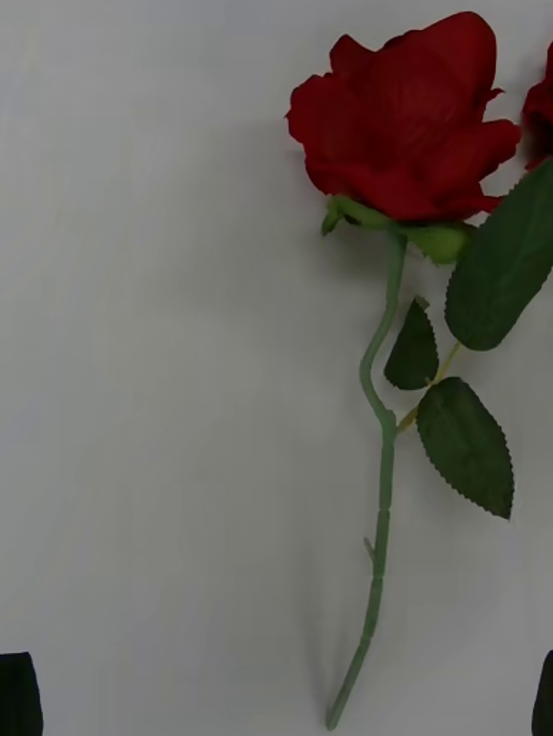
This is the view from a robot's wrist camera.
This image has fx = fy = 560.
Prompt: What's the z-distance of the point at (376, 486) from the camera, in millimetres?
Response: 273

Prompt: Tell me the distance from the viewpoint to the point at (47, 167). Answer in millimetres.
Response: 227

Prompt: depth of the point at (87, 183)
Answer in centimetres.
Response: 23.1

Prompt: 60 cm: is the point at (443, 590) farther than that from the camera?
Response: No.

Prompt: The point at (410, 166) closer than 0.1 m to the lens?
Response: No.

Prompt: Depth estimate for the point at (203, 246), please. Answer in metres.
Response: 0.244

